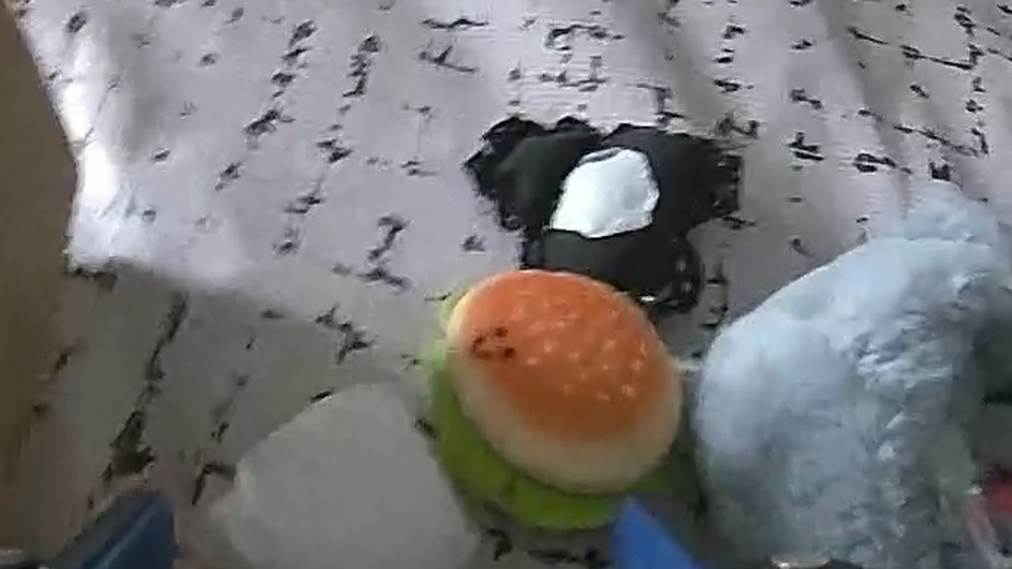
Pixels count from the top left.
far object the fluffy blue-grey plush located at (907,417) vs the burger-shaped plush located at (556,390): the burger-shaped plush
the burger-shaped plush located at (556,390) grip opening: 49 millimeters
